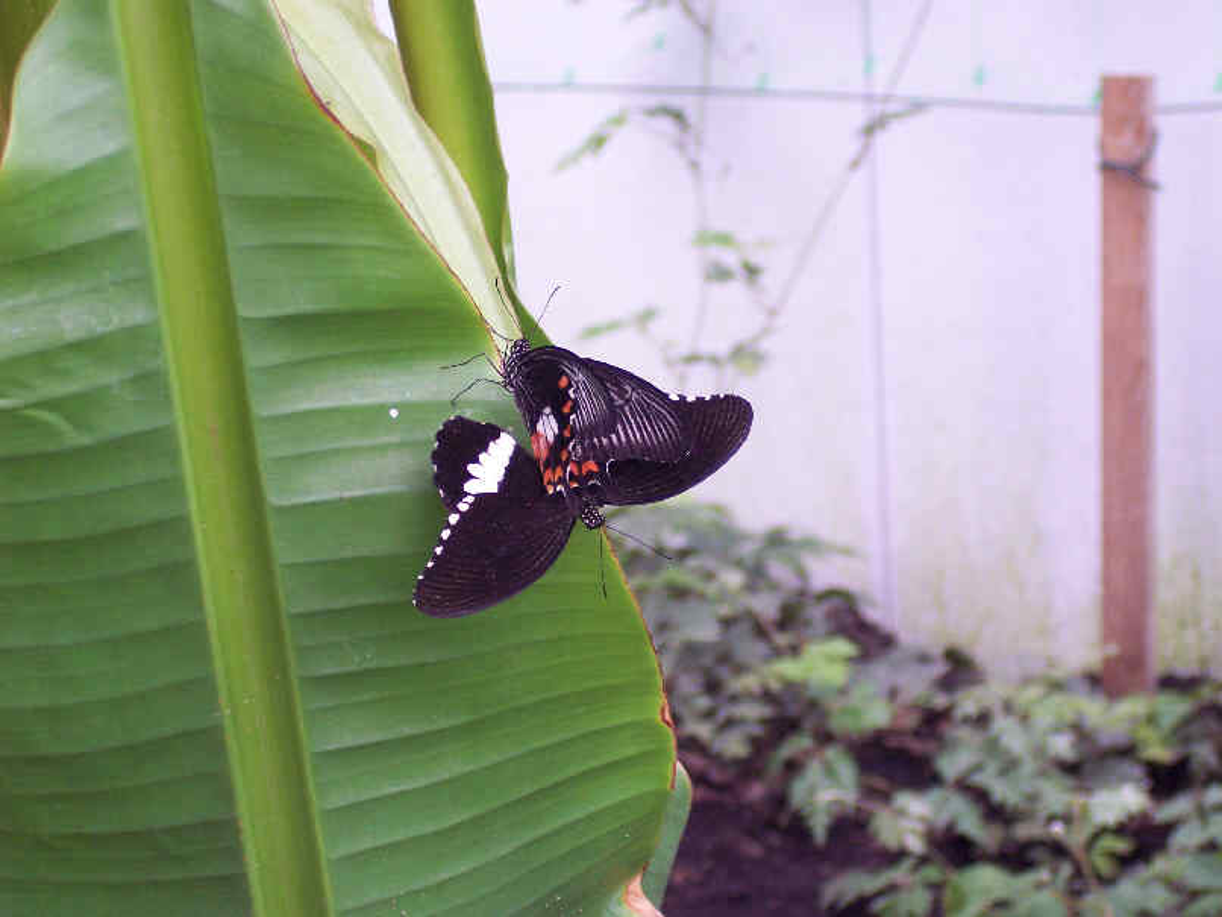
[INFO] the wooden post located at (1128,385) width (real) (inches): 1.5
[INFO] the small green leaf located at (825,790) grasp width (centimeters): 5.3
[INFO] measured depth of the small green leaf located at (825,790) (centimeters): 137.6
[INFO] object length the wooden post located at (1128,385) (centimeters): 51.8
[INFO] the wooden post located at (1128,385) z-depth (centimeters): 144.4
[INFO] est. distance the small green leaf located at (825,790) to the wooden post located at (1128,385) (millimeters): 427
